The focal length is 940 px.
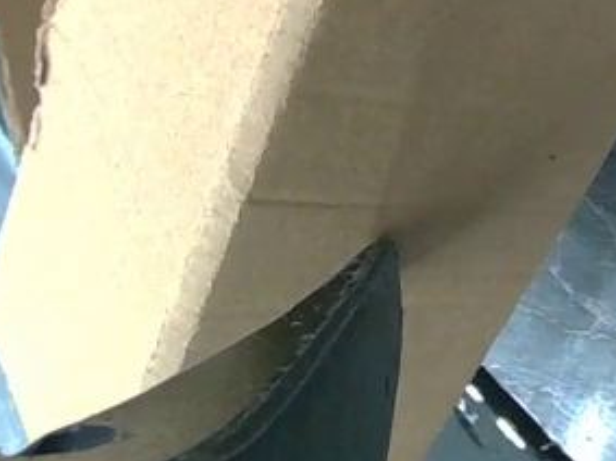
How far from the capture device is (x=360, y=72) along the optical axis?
0.129m

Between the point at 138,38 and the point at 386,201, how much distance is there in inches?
2.16

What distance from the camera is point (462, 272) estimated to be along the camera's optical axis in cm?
16.5

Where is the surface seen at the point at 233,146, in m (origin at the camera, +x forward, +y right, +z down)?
(0.136, -0.009, -0.012)

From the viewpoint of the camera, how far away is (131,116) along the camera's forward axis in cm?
17.3

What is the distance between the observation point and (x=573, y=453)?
0.829ft

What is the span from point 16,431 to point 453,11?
47.7cm

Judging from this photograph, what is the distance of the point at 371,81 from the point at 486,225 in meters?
0.040

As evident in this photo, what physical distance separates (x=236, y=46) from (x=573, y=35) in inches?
1.91

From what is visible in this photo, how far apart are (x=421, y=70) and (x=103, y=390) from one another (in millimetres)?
84

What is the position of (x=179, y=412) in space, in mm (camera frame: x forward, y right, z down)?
(87, -10, 15)

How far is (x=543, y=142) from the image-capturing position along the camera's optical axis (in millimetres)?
148

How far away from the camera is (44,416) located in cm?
20.9

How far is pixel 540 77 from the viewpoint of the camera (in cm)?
13.8

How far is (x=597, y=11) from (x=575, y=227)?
0.116 m

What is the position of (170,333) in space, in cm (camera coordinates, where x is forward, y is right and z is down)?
(15.7, -2.0, 1.6)

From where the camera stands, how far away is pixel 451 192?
0.493 feet

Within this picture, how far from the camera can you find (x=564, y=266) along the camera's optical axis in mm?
245
